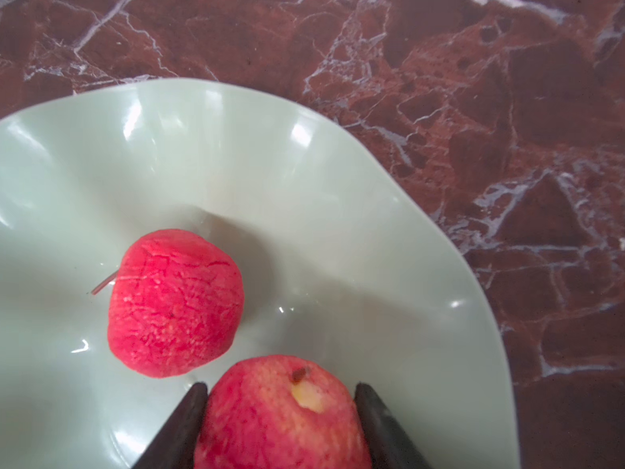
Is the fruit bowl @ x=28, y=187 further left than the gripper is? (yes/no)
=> yes
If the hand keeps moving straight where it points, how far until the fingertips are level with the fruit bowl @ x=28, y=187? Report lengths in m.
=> 0.048
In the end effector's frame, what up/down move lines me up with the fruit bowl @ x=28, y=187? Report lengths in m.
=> 0.056 up
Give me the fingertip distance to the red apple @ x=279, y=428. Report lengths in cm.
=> 2.4
